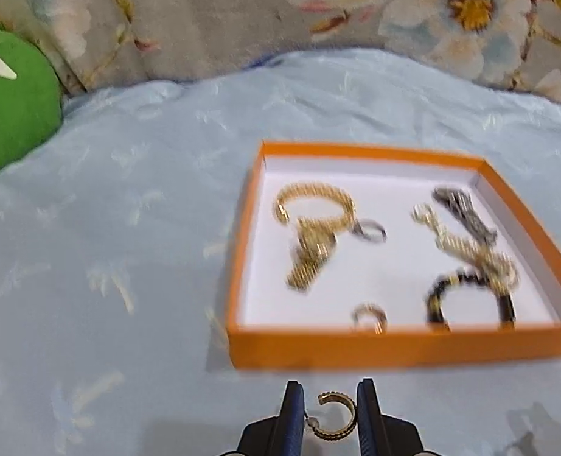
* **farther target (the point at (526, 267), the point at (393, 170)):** The point at (393, 170)
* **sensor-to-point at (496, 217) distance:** 28.3 cm
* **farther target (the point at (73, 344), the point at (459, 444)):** The point at (73, 344)
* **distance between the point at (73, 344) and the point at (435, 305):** 20.9 cm
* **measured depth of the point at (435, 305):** 19.7 cm
